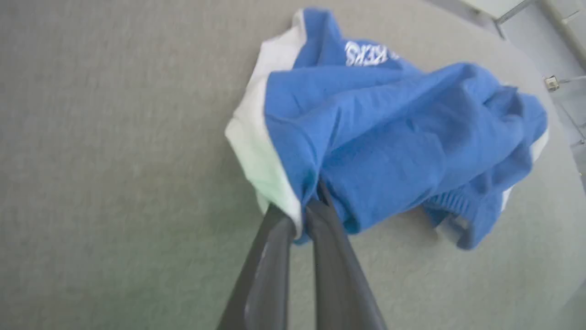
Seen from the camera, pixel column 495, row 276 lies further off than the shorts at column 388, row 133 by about 7.4 cm.
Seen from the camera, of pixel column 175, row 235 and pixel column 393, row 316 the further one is pixel column 393, row 316.
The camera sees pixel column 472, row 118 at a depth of 12.8 cm.
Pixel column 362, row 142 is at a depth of 12.0 cm.
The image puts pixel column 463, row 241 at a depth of 15.9 cm.
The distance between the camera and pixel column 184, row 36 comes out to 14.2 cm.
